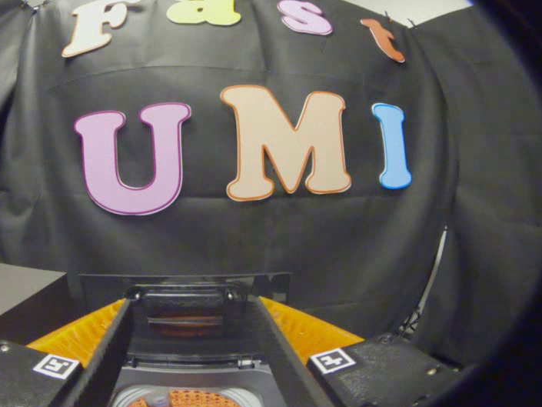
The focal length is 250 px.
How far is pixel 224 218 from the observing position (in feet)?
1.873

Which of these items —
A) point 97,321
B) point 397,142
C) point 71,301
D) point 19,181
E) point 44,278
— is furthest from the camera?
point 397,142

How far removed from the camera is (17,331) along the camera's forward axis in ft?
0.460

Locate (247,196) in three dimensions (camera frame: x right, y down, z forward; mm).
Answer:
(-52, -17, 556)

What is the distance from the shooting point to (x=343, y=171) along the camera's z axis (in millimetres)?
628

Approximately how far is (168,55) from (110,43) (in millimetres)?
205

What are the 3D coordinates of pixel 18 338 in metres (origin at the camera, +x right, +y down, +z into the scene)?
(-0.276, 0.196, 0.137)

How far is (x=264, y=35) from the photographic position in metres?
0.571

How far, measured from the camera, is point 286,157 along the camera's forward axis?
0.570 meters

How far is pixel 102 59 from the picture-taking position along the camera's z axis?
0.469 m

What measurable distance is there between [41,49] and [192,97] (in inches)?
23.39

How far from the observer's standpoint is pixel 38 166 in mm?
450

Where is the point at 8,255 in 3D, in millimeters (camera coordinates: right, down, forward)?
(-731, 189, 409)

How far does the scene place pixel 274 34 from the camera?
577mm

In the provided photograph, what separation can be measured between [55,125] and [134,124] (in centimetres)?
24.6

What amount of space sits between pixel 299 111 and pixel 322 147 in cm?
11.3

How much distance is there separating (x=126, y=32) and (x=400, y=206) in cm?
100.7

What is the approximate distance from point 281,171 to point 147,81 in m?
0.416

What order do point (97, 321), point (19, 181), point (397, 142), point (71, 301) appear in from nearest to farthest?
point (97, 321) < point (71, 301) < point (19, 181) < point (397, 142)

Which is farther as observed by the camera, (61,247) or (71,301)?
(61,247)

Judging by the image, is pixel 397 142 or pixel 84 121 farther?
pixel 397 142

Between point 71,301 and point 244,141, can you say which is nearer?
point 71,301

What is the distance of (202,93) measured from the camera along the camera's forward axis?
0.531 meters
